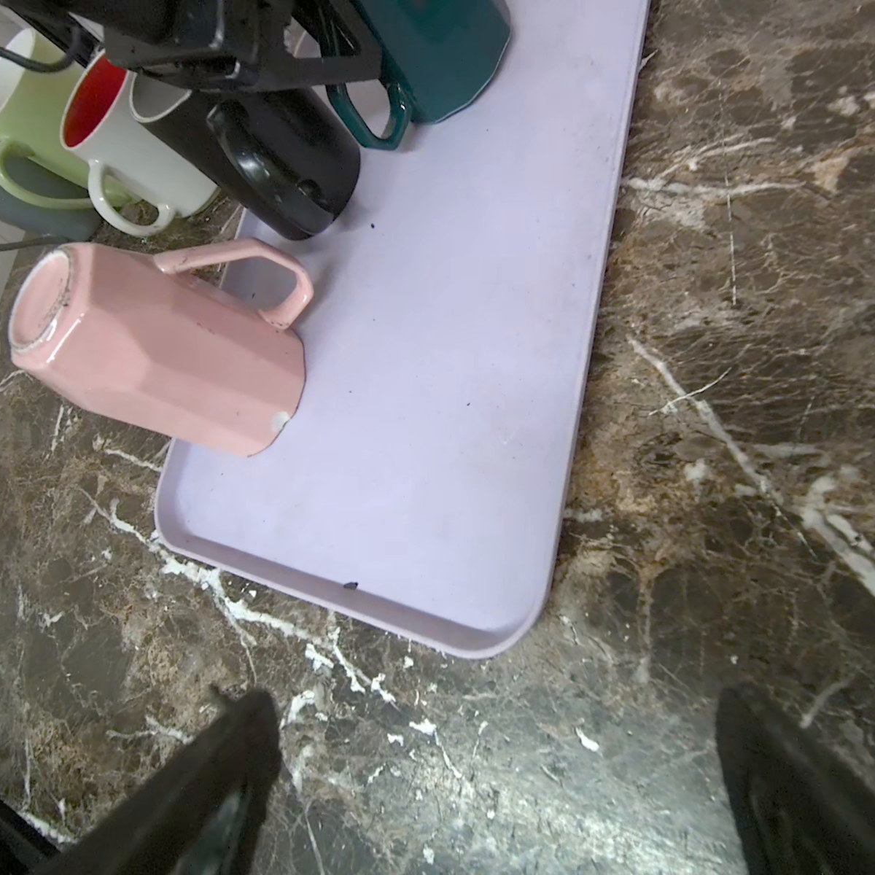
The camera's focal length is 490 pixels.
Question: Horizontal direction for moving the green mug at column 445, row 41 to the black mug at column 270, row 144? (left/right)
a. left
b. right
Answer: a

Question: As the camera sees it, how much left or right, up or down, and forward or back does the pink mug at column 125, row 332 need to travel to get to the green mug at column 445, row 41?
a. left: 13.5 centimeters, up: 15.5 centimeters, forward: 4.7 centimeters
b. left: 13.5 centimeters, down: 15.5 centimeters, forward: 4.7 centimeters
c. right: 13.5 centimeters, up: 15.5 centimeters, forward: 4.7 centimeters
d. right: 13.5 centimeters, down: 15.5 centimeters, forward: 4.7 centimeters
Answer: c

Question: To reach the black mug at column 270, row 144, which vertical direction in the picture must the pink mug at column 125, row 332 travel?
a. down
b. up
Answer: b

